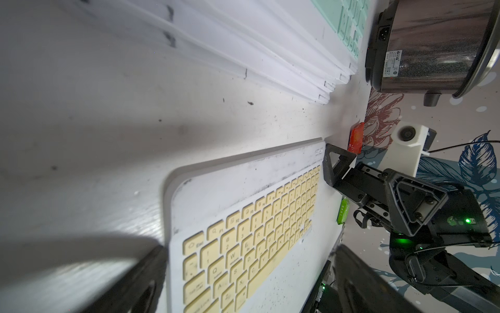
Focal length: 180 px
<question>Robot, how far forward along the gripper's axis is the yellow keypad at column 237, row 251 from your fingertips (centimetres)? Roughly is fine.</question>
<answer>3 centimetres.</answer>
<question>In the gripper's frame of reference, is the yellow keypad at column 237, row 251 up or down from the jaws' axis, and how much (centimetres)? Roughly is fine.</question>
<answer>Down: 4 centimetres.</answer>
